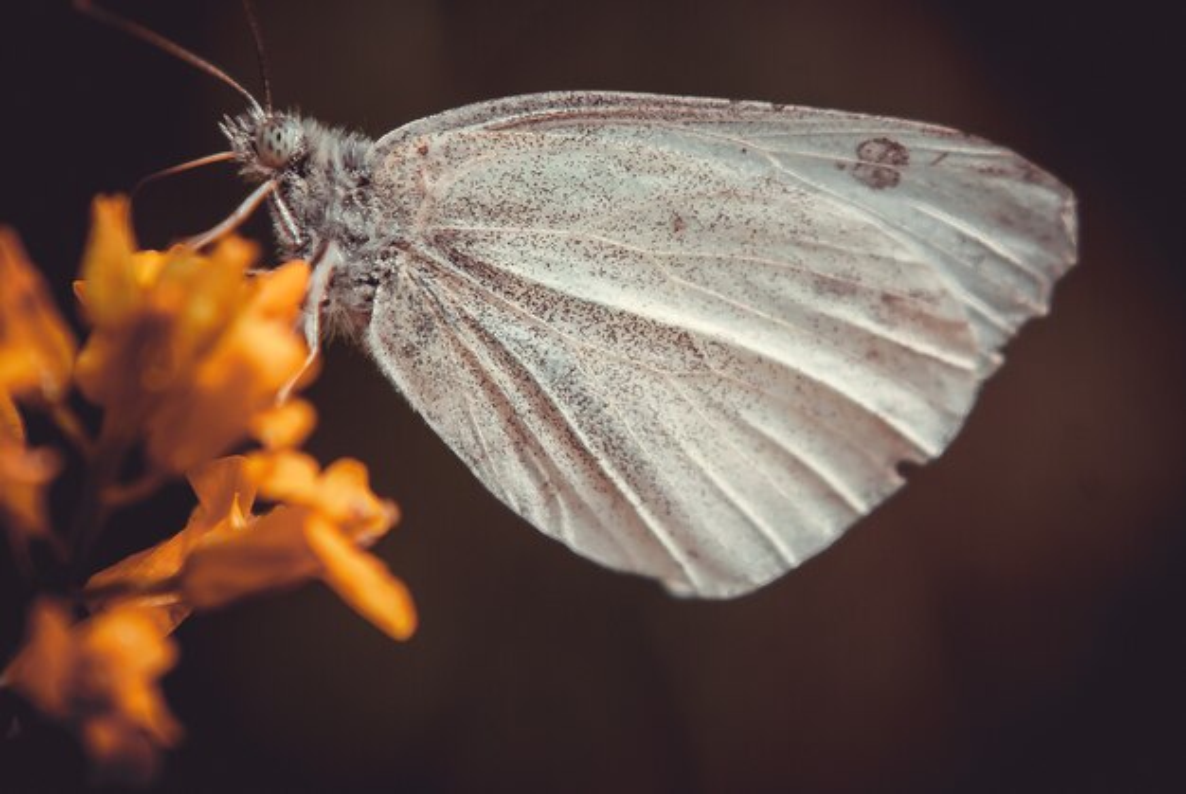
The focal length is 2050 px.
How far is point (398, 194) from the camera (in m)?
0.10
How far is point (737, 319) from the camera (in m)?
0.10
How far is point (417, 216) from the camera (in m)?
0.10
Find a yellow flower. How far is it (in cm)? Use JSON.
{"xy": [273, 542], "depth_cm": 7.0}
